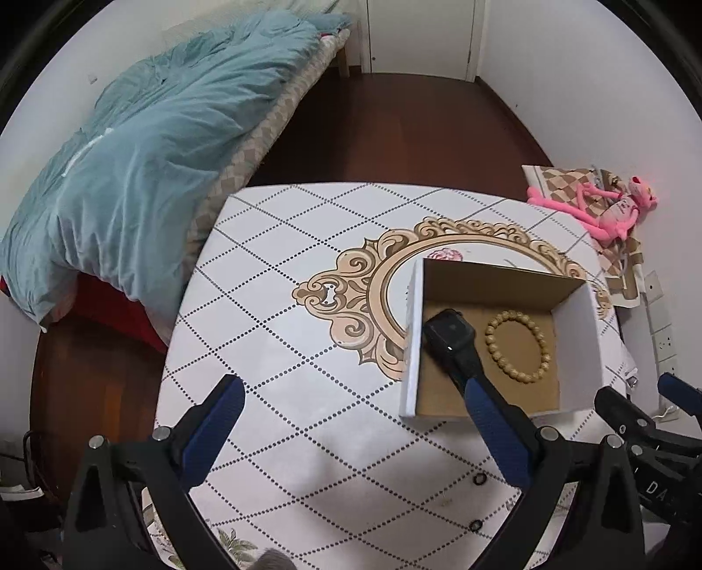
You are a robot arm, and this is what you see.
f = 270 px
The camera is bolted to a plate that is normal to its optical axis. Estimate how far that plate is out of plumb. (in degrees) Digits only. 62
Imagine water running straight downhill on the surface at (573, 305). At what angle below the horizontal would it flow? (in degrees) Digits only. 89
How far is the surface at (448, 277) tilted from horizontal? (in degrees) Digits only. 87
